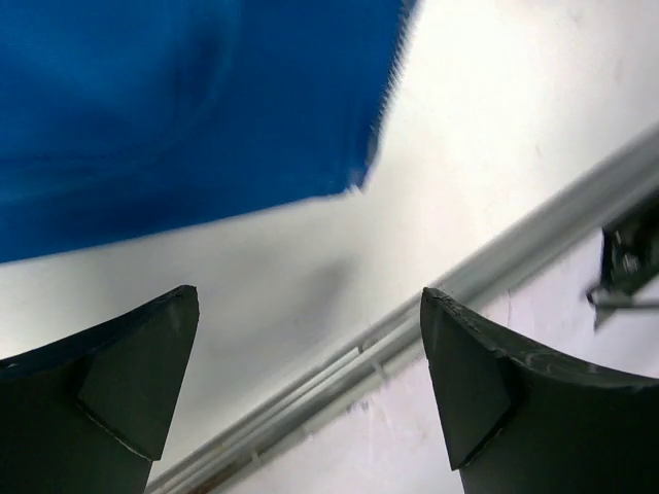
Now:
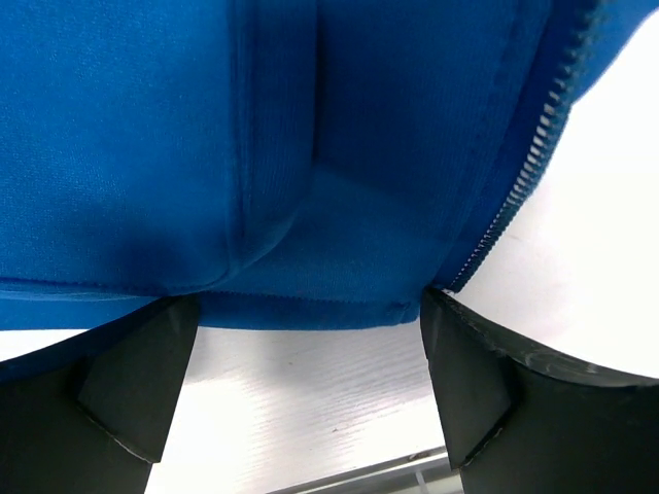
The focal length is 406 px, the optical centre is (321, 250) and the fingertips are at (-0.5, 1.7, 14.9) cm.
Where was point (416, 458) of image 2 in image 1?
[368, 347]
